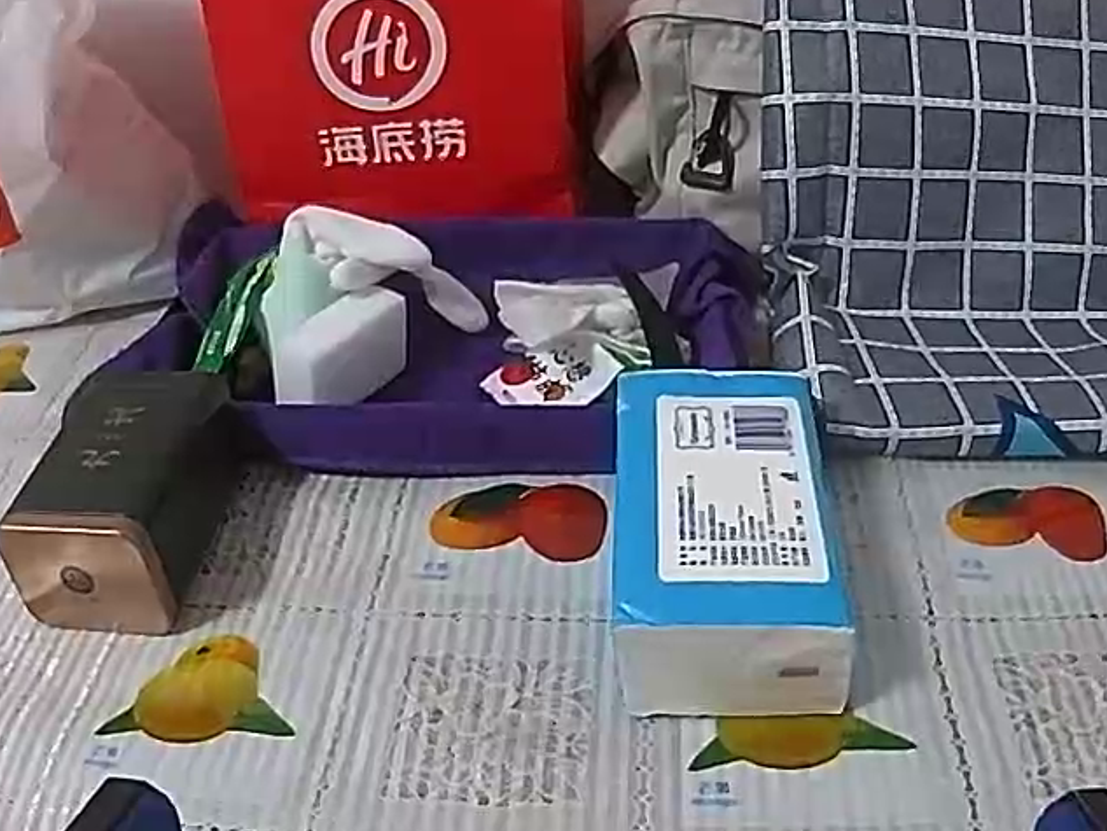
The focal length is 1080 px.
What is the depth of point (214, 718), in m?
0.42
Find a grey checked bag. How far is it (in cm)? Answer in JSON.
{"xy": [969, 144], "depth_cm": 58.5}
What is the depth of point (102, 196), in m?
0.61
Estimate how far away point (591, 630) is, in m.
0.46
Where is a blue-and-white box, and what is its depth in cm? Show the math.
Pixel: (737, 618)
Edge pixels: (612, 542), (836, 542)
Span in pixels = 836 − 612 = 224 px
True span ≈ 8.6 cm
Depth = focal length × true span / span in pixels = 1080 × 8.6 / 224 = 41.5 cm
